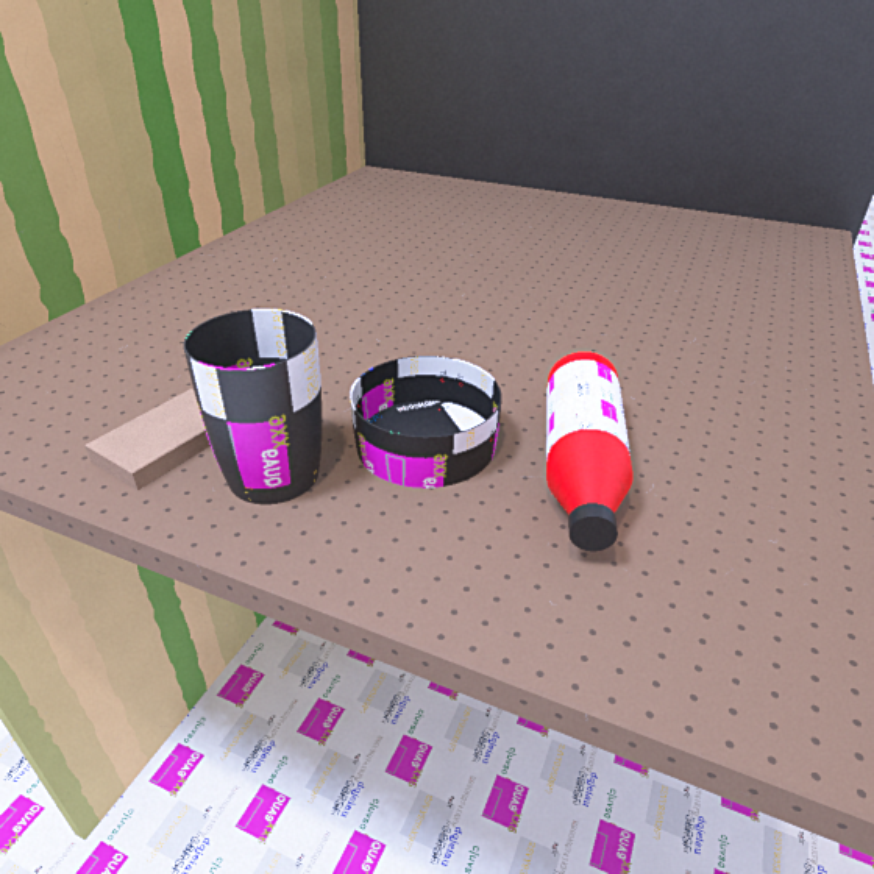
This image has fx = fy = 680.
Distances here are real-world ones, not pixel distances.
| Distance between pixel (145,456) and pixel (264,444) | 4.6 inches |
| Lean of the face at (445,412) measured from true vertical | 90 deg |
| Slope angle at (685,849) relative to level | 0 deg |
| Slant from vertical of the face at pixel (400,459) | 2 deg |
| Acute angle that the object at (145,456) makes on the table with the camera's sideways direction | 55 deg |
